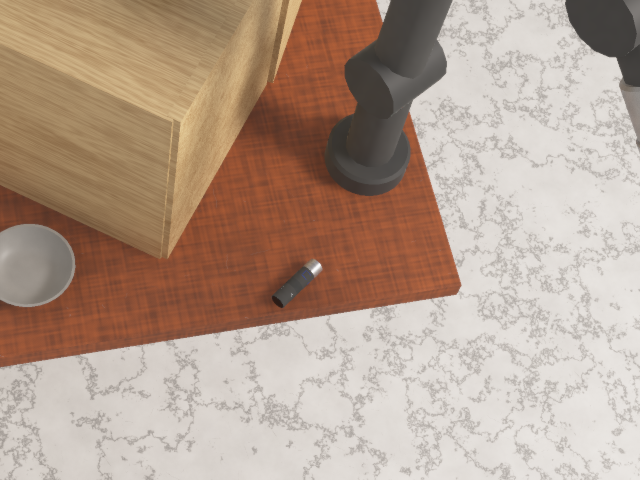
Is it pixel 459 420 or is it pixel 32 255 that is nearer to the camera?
pixel 32 255

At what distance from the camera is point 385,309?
247.8 cm

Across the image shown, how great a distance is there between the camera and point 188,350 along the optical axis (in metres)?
2.390

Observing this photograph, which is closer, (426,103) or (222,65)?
(222,65)

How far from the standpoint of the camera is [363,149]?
1575mm

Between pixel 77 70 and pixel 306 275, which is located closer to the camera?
pixel 77 70

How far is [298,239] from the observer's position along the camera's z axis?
5.210 ft

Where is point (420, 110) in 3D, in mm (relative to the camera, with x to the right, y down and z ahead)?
(192, -247, 2680)

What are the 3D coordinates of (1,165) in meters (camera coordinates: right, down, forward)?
(-0.346, -0.081, 1.525)

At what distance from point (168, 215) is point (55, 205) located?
16.0cm

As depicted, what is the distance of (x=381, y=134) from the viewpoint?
1.540 m

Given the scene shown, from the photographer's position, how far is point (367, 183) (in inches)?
62.89

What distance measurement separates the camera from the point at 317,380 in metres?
2.398

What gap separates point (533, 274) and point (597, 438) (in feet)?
1.053

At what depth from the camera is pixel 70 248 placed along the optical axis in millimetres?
1517

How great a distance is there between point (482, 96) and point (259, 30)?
1.294 m

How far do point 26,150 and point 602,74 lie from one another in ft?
5.204

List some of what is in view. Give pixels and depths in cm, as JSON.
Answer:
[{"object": "bowl", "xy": [34, 265], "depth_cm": 152.4}]
